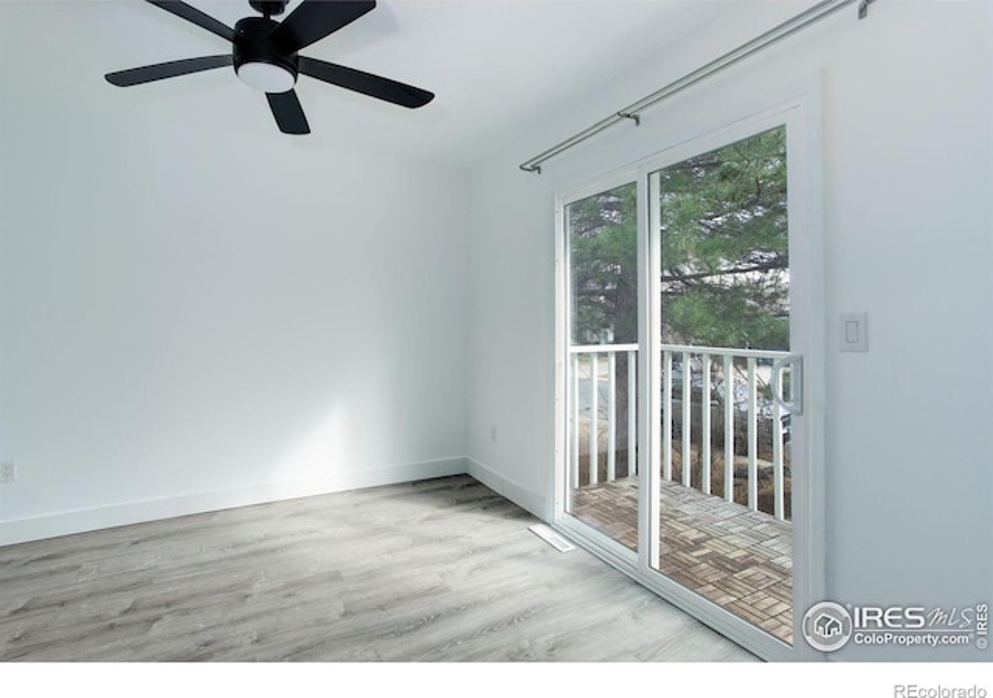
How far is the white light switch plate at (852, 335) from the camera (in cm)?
147.3
